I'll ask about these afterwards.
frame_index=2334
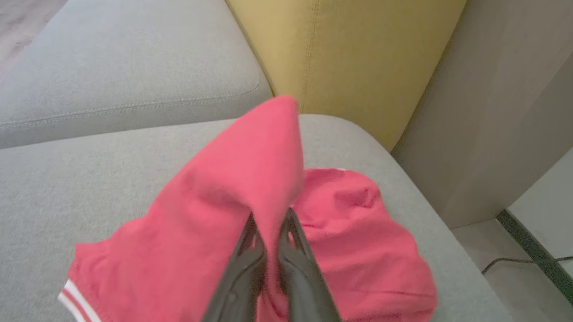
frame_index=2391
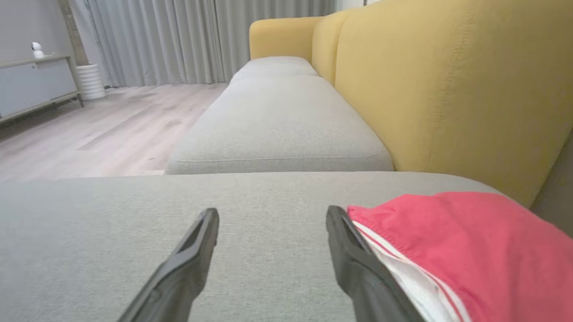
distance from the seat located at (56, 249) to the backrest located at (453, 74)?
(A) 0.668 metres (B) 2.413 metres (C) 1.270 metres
A
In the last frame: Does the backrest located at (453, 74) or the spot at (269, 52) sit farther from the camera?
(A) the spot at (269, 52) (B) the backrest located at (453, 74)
A
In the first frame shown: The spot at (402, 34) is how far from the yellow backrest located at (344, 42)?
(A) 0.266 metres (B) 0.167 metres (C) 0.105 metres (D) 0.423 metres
C
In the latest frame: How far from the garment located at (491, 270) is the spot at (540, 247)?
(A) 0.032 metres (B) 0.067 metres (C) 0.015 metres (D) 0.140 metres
B
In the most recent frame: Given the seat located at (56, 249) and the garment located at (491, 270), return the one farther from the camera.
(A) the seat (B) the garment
A
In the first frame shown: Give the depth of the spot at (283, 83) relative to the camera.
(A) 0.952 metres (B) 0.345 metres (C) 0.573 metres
C
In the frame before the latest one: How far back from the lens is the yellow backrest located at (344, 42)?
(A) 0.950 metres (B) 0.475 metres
B
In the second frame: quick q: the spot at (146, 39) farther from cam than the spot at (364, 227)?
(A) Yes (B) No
A
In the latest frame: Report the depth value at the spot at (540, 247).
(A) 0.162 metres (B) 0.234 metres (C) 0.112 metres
B
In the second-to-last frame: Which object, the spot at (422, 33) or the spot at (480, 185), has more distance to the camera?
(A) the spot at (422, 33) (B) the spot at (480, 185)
B
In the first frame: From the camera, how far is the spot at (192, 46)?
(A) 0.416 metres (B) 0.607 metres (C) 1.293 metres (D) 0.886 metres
B
